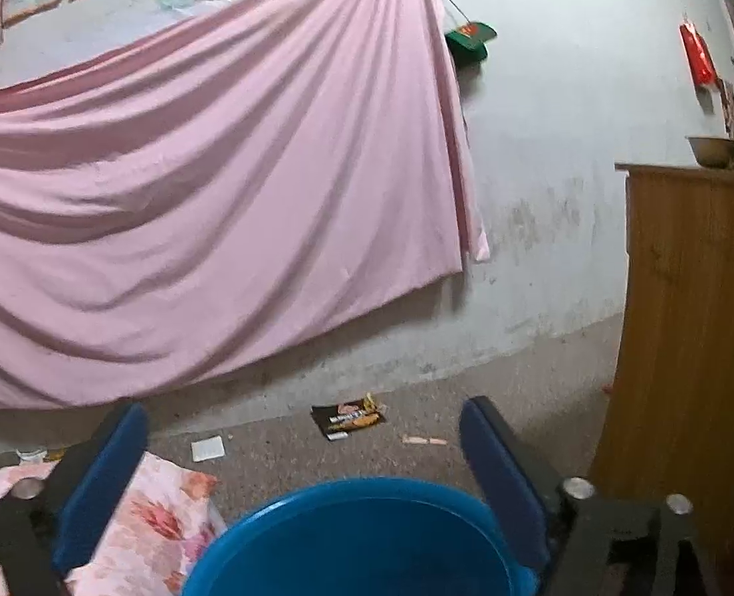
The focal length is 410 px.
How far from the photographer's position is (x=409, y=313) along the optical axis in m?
1.294

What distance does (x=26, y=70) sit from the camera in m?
0.726

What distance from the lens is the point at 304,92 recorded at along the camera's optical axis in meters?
0.984

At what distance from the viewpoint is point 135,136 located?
872 millimetres

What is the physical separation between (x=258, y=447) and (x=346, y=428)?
26.4 cm

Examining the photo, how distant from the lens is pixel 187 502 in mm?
350

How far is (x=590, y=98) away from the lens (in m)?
1.324

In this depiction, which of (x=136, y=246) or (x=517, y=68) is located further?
(x=517, y=68)

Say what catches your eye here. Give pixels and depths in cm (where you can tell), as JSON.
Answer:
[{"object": "wooden cabinet", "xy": [705, 334]}, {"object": "dark snack wrapper", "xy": [349, 417], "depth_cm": 122.0}, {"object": "blue bucket", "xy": [239, 587], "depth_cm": 28.0}, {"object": "white paper scrap", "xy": [207, 448], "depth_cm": 110.1}]

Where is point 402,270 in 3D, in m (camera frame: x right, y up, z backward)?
(0.103, 0.078, -1.171)

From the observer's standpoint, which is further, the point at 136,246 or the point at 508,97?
the point at 508,97

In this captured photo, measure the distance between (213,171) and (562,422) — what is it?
3.932 ft

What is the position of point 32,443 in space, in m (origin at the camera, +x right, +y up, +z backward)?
(-1.136, -0.528, -0.995)

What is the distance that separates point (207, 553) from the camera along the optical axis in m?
0.277

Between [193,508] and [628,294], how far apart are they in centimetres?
72.2

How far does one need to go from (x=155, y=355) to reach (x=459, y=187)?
977 millimetres

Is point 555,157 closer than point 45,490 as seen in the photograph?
No

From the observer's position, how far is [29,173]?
0.784 metres
